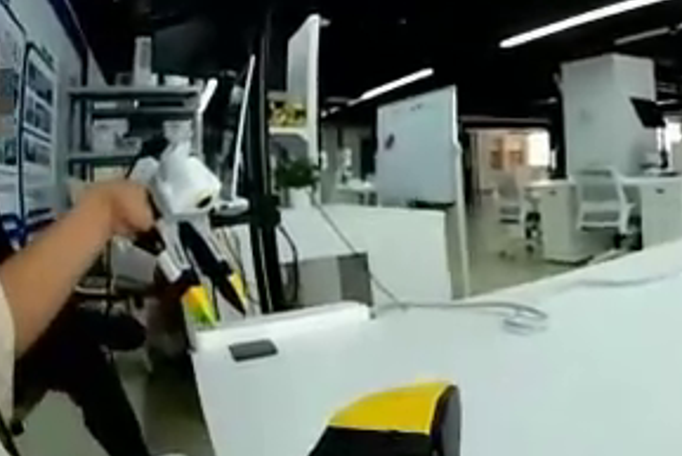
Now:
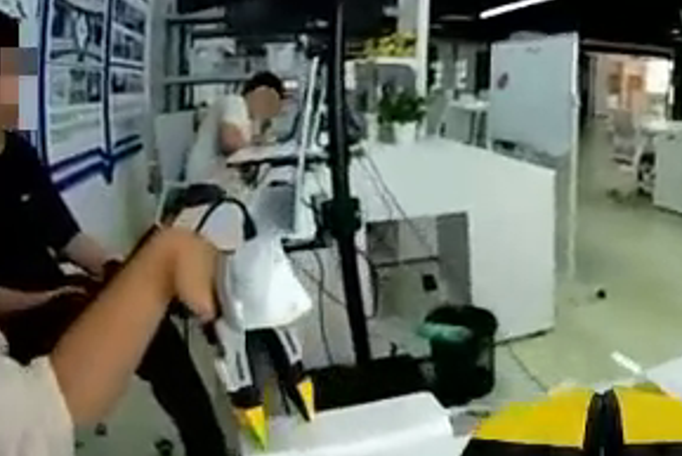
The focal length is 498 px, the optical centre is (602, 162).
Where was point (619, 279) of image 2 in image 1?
hidden
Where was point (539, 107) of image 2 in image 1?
[425, 162]
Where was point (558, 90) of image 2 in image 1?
[441, 142]
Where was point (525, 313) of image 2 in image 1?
hidden
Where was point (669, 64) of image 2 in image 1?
[547, 134]
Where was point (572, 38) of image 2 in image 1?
[452, 92]
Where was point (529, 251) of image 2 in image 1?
[429, 290]
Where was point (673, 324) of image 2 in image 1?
hidden
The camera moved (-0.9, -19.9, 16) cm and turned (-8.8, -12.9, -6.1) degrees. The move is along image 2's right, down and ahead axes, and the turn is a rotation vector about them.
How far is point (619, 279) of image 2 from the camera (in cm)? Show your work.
In image 1: hidden, so can't triangulate
Depth ≈ 284.4 cm
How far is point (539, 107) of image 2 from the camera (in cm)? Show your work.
In image 1: (425, 162)
Lens distortion: too large to triangulate
Depth ≈ 254.7 cm
